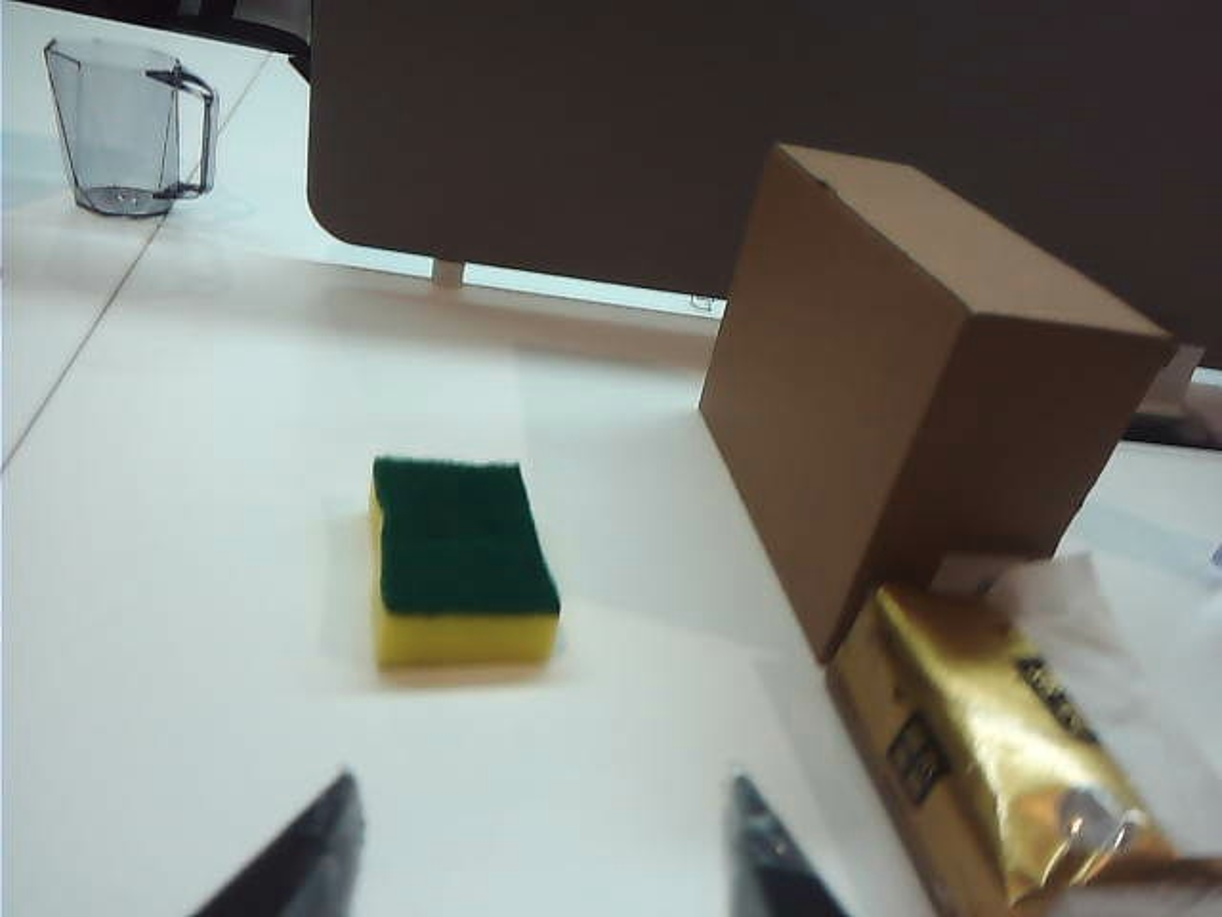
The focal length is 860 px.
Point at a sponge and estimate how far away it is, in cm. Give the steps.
Position in the image: (464, 593)
Edges: (374, 562), (542, 556)
Size in pixels = √((542 - 374)² + (562 - 556)²) = 168 px
Actual size ≈ 6.9 cm
Depth = focal length · actual size / size in pixels = 860 · 6.9 / 168 = 35.3 cm
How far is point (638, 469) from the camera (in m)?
0.50
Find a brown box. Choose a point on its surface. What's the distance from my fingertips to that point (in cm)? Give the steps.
Where the fingertips would meet: at (542, 808), depth ≈ 9.5 cm
Brown box: at (923, 386), depth ≈ 32.9 cm
Forward = object depth - fingertip depth = 32.9 - 9.5 = 23.4 cm
Right of the fingertips ≈ 12.1 cm
Down from the fingertips ≈ -6.6 cm
Total distance = √(forward² + right² + down²) = √(23.4² + 12.1² + (-6.6)²) = 27.2 cm
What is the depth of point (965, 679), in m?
0.32
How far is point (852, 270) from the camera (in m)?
0.39
